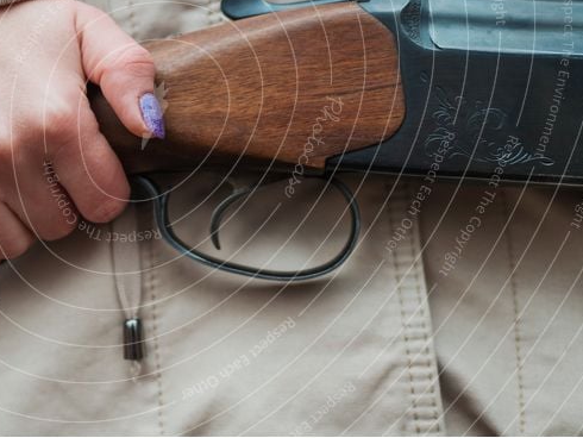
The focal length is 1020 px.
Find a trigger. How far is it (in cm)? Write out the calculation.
Pixel: (223, 211)
Edges: (209, 238), (250, 185)
Apparent size = √((250 − 209)² + (238 − 185)²) = 67 px
Actual size ≈ 2.4 cm
Depth = focal length × actual size / apparent size = 1020 × 2.4 / 67 = 36.5 cm
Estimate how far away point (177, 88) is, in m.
0.353
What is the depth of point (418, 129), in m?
0.352
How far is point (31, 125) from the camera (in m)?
0.336
